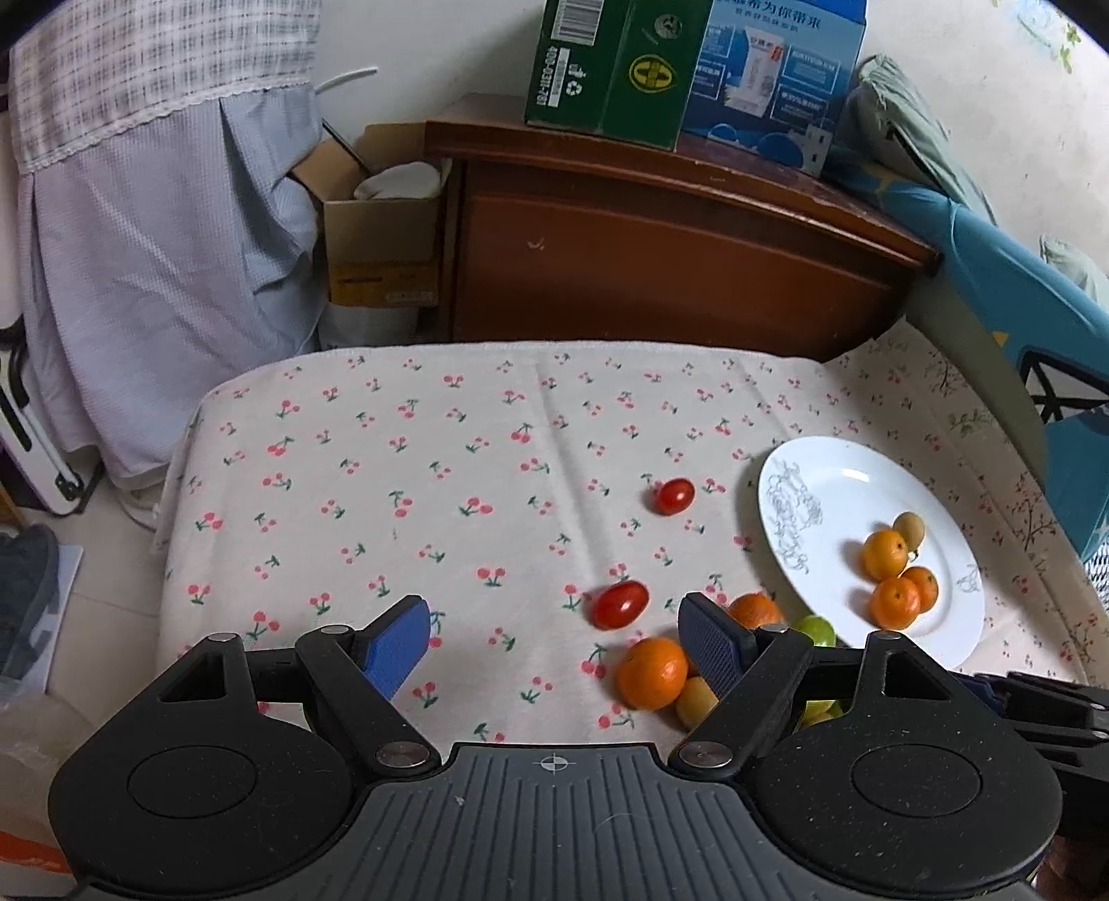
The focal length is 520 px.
Query: If you stood behind the camera looking the way it points, which hand would be on the side of the white plate at (825, 492): right or left?
Result: right
Query: Nudging the white plate at (825, 492) so it sits nearer the image's vertical centre line means moving it which way, left or right?
Result: left
